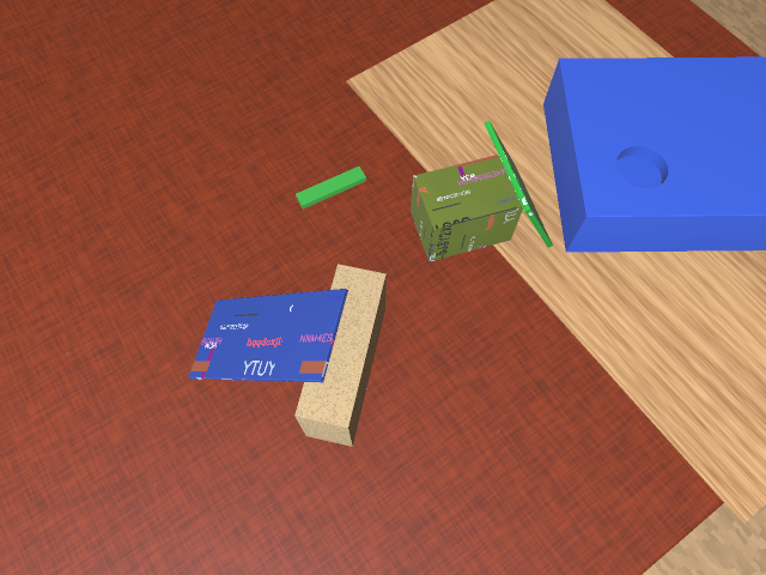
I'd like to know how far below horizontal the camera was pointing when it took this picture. 65 deg
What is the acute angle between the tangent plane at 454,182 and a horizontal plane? 0 deg
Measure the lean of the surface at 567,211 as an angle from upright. 0 deg
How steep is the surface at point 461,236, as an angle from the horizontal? 90 deg
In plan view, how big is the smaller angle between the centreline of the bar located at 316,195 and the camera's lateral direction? 28 deg
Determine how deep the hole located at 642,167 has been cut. 1.3 centimeters
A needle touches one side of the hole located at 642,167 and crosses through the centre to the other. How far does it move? 4.2 centimeters
